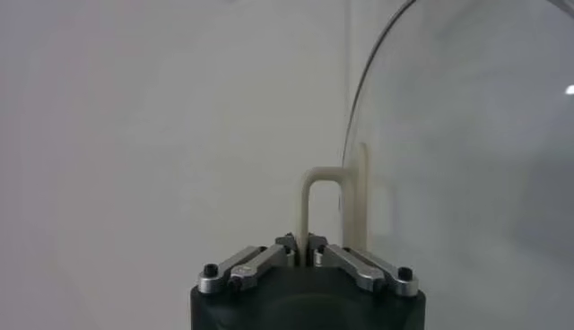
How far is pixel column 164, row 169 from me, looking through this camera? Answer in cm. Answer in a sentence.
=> The depth of pixel column 164, row 169 is 55.5 centimeters.
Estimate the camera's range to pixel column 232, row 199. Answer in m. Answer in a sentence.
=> Seen from the camera, pixel column 232, row 199 lies at a depth of 0.561 meters.
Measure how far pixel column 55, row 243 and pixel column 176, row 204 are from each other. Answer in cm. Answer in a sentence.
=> The straight-line distance between pixel column 55, row 243 and pixel column 176, row 204 is 24.8 centimeters.
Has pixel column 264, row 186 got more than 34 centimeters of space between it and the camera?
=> Yep.
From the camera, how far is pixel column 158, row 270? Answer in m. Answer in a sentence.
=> Pixel column 158, row 270 is at a depth of 0.570 meters.
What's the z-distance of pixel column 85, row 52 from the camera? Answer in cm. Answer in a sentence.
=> Along the camera's viewing axis, pixel column 85, row 52 is 53.6 centimeters out.
